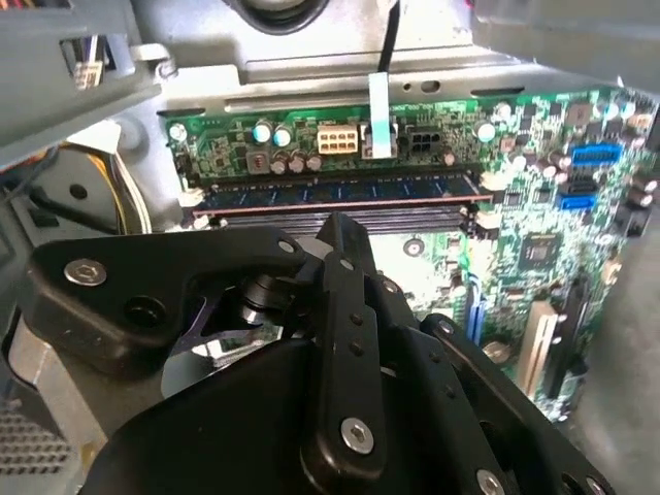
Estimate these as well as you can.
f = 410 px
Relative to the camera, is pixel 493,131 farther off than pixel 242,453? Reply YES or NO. YES
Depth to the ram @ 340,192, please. It's 19.0 centimeters away.
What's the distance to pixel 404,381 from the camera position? It's 8.6 centimeters away.
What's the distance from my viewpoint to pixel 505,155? Its depth is about 20.3 centimeters.
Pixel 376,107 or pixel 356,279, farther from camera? pixel 376,107
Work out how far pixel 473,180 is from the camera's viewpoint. 19.3 centimeters from the camera.
